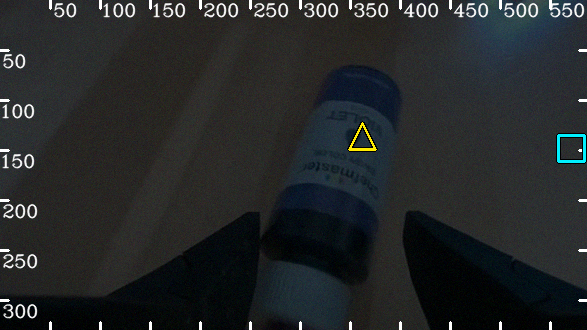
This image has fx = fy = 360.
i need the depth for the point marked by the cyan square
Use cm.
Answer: About 17.3 centimetres.
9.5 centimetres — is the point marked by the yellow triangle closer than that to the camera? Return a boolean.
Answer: False
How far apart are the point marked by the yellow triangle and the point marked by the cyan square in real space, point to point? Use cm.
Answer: About 12.1 centimetres.
